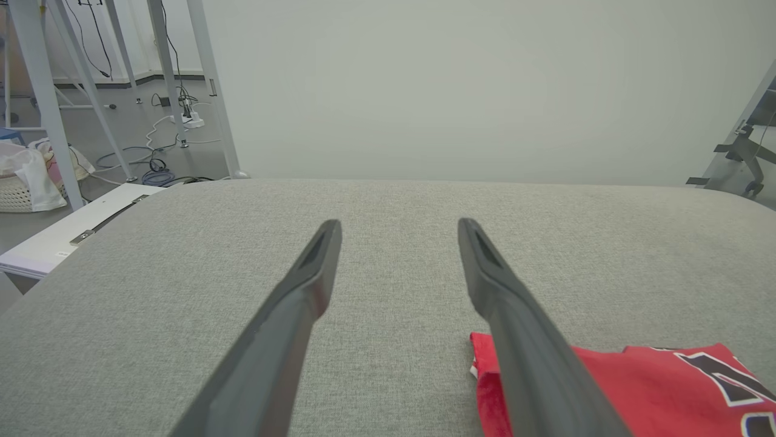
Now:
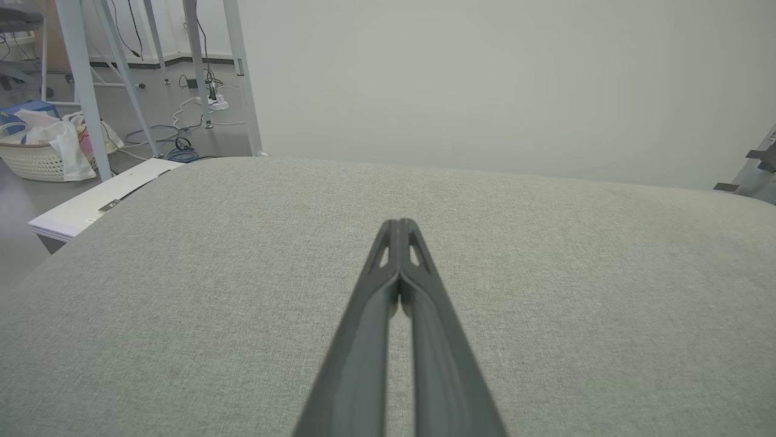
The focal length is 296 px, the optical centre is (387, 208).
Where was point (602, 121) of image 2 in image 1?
[575, 125]
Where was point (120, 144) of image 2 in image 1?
[91, 169]
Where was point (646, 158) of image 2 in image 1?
[619, 157]
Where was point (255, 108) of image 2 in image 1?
[230, 128]
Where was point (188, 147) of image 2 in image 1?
[163, 168]
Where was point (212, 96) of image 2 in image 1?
[186, 113]
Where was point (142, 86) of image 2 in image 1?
[112, 107]
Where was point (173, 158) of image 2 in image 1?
[147, 180]
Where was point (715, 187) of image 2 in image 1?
[687, 181]
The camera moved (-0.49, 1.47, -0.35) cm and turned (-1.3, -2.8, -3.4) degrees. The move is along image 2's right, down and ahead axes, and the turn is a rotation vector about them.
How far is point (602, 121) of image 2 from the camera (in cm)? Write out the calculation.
In image 1: (575, 125)
Lens distortion: small
Without the rotation = (575, 125) rotated by (1.3, 2.8, 3.4) degrees = (602, 127)
Parallax in y = 127 - 121 = 6 px, too small to triangulate
Estimated depth ≈ 62.9 cm
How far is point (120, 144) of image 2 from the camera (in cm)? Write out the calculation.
In image 1: (91, 169)
Lens distortion: too large to triangulate
Estimated depth ≈ 111.3 cm
